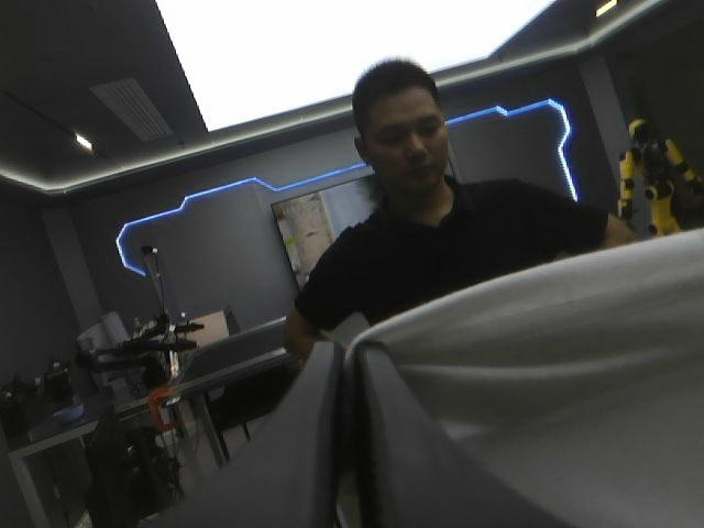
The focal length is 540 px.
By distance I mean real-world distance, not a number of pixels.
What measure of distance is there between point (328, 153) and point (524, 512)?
143.08 inches

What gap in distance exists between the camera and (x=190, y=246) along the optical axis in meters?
3.647

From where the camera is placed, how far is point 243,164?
3.628 meters

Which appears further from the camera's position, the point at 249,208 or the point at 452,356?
the point at 249,208

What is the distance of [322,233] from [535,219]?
2778 millimetres

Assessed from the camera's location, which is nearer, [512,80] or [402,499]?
[402,499]

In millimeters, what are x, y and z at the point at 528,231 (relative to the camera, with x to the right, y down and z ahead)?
(301, -9, 907)

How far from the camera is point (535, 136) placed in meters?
3.949

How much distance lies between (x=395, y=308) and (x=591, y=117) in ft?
11.757

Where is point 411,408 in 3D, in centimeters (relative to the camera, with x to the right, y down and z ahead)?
(1.0, 2.8, 8.8)

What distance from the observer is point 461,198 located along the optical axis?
93.2 cm

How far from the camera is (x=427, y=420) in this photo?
84mm

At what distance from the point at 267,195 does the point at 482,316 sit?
11.767 ft

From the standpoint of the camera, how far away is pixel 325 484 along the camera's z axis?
2.77 inches

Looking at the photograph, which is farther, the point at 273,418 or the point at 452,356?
the point at 452,356

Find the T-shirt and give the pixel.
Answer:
(550,364)

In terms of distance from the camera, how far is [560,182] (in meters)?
3.950

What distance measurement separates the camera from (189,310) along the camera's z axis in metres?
3.644
